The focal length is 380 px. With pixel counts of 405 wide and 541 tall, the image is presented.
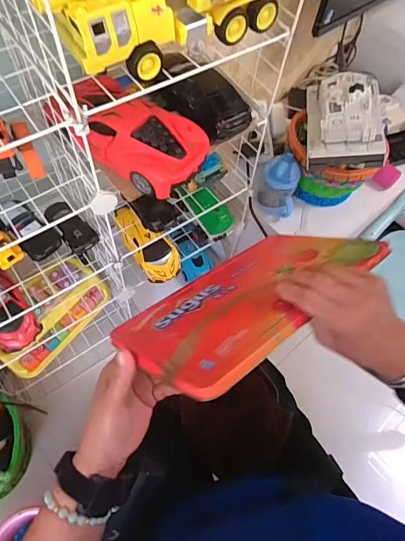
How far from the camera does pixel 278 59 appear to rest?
36.29 inches

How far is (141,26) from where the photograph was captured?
38.7cm

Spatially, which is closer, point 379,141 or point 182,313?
point 182,313

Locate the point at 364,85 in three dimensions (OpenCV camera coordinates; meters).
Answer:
(0.296, -0.339, 0.693)

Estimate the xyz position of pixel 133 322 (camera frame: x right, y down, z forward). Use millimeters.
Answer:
(-76, 57, 415)

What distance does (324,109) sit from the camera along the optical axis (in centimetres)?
69.1

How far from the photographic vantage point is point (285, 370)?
1.012m

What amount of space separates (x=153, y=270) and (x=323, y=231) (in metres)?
0.391

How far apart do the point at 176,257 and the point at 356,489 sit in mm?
695

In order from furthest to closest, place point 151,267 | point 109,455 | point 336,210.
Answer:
1. point 336,210
2. point 151,267
3. point 109,455

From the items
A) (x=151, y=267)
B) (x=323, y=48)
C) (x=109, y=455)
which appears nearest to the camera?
(x=109, y=455)

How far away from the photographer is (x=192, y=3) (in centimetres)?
41.1

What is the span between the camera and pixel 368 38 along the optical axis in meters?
1.082

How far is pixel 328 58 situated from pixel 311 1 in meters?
0.230

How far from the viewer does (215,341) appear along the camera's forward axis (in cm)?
33.1

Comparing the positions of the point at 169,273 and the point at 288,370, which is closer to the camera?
the point at 169,273

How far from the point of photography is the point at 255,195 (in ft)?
2.751

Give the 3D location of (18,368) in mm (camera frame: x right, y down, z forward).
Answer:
(-390, 207, 804)

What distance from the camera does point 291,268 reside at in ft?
1.368

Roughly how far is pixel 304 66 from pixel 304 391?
2.820 feet

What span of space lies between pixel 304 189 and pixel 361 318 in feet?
1.906

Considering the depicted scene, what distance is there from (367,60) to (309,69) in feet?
0.666

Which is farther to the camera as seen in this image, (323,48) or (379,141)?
(323,48)
